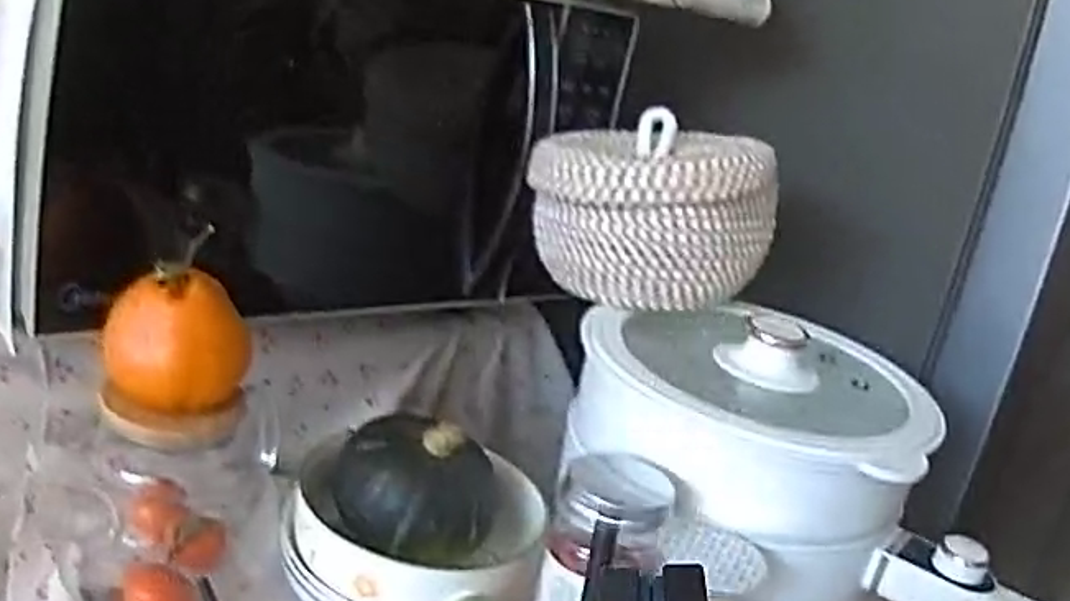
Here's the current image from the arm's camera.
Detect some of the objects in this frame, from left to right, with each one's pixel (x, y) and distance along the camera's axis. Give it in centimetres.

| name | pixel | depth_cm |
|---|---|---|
| orange pumpkin | [173, 342] | 47.0 |
| dark green pumpkin | [410, 488] | 55.4 |
| white woven basket | [659, 215] | 62.4 |

